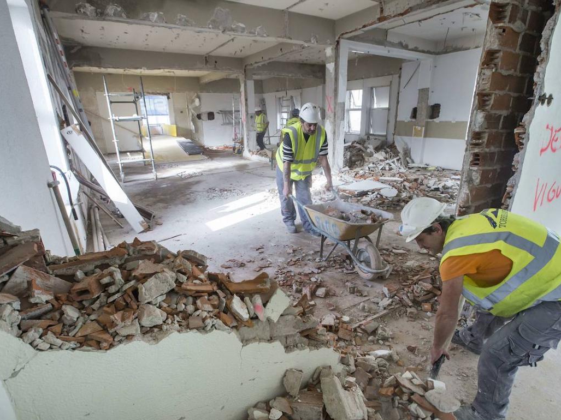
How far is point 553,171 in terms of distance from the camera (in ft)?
9.55

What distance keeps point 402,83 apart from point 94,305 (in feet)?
36.9

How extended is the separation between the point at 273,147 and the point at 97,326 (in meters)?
12.6

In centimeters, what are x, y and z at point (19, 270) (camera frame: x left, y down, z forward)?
(102, 24, 118)

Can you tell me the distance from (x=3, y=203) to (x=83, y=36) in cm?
825

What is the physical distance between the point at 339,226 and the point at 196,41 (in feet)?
25.0

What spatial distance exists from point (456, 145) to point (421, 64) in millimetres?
2815

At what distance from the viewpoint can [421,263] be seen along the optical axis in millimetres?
3900

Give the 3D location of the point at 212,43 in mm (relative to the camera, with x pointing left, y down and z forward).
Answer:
(1974, -4865, 8727)

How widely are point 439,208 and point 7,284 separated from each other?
2.23 m

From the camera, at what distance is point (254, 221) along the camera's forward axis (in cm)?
549

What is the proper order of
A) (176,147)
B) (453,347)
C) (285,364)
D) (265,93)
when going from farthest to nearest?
(265,93), (176,147), (453,347), (285,364)

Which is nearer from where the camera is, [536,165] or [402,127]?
[536,165]

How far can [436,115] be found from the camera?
937 cm

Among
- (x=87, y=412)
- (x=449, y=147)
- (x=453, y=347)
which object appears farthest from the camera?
(x=449, y=147)

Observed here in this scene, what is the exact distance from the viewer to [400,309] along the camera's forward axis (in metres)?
3.04

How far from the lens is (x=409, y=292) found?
323 cm

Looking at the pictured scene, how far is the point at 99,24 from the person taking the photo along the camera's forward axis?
6.63m

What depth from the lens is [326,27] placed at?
7.13 meters

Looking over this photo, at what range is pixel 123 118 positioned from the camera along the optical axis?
7.91 metres

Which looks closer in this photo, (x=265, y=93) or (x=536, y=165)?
(x=536, y=165)

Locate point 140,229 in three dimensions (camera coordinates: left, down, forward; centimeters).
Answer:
(238, 34, 509)

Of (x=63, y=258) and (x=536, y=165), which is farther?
(x=536, y=165)
